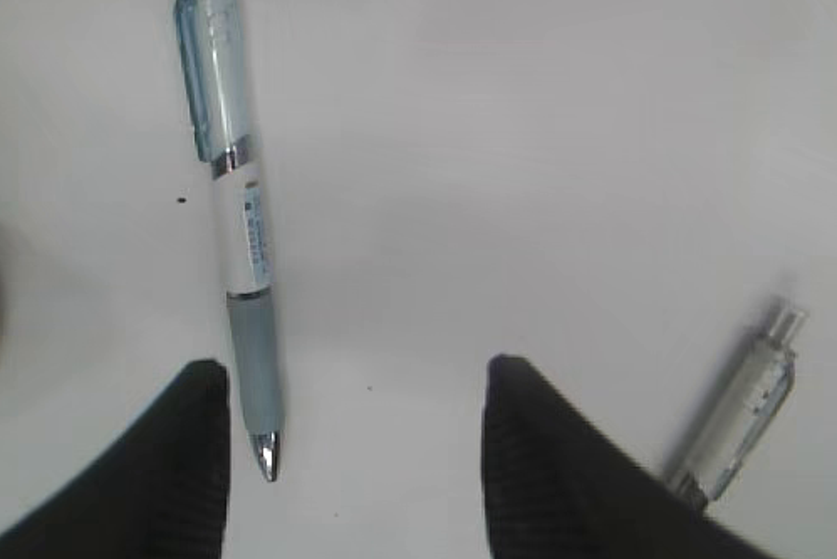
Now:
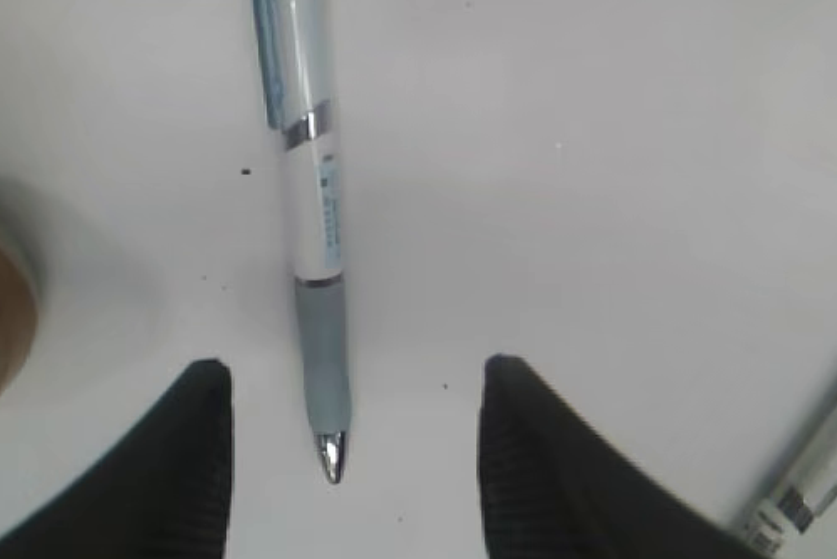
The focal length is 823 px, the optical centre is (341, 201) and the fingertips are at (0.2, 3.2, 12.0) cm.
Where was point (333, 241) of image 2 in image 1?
[258, 258]
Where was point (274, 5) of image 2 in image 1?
[198, 55]
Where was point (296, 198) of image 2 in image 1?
[224, 221]
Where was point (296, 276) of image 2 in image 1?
[227, 290]
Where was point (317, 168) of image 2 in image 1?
[241, 194]
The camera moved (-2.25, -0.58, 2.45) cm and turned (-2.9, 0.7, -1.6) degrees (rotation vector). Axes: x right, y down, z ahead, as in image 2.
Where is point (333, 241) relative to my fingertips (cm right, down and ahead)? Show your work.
In image 1: (258, 258)
Lens distortion: small
Without the rotation = (258, 258) rotated by (2.9, -0.7, 1.6) degrees = (247, 214)
Parallax in x = 247 - 333 = -86 px
Pixels from centre = 247 - 341 = -94 px
Depth = (focal length * move right - pixels from centre * move ahead) / parallax = (823 * (-2.25) - (-94) * 2.45) / (-86) = (-1851.75 - (-230.3)) / (-86) = -1621.45 / (-86) = 18.9 cm
Right of the camera = (x - centre x) * depth / focal length = (333 - 341) * 18.9 / 823 = -0.2 cm
Down from the camera = (y - centre y) * depth / focal length = (241 - 201) * 18.9 / 823 = 0.9 cm
From the fingertips = (right, down, depth) - fingertips = (-0.2, 0.9, 18.9) - (0.2, 3.2, 12.0) = (-0.4, -2.3, 6.9) cm
Between the fingers? no
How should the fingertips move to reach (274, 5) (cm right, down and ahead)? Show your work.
In image 1: (198, 55)
Lens distortion: small
Without the rotation = (198, 55) rotated by (2.9, -0.7, 1.6) degrees = (191, 7)
Parallax in x = 191 - 274 = -83 px
Pixels from centre = 191 - 341 = -150 px
Depth = (focal length * move right - pixels from centre * move ahead) / parallax = (823 * (-2.25) - (-150) * 2.45) / (-83) = (-1851.75 - (-367.5)) / (-83) = -1484.25 / (-83) = 17.9 cm
Right of the camera = (x - centre x) * depth / focal length = (274 - 341) * 17.9 / 823 = -1.5 cm
Down from the camera = (y - centre y) * depth / focal length = (5 - 201) * 17.9 / 823 = -4.3 cm
From the fingertips = (right, down, depth) - fingertips = (-1.5, -4.3, 17.9) - (0.2, 3.2, 12.0) = (-1.7, -7.5, 5.9) cm
Between the fingers? no
